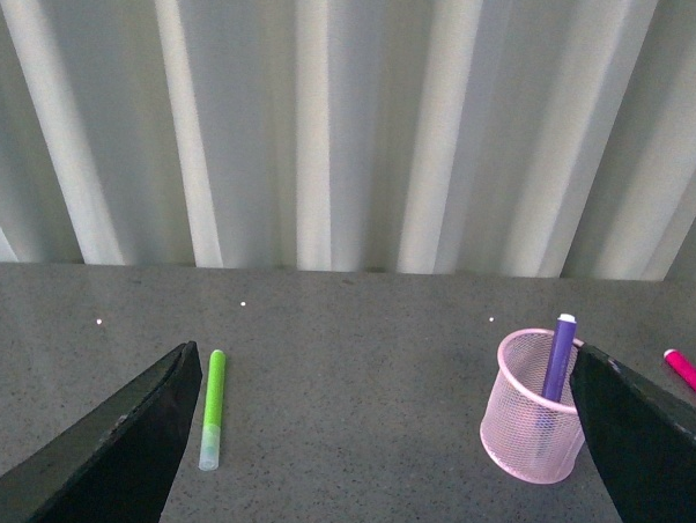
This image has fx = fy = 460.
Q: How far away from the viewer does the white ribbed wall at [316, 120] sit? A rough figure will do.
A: Around 21 inches
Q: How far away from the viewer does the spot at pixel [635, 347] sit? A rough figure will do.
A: Around 22 inches
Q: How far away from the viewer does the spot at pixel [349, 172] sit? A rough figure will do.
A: Around 23 inches
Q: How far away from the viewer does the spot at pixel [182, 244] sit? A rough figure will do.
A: Around 27 inches
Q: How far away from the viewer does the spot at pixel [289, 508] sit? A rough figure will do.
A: Around 14 inches
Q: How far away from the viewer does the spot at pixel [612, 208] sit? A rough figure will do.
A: Around 26 inches
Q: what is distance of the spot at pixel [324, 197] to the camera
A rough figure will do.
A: Around 23 inches
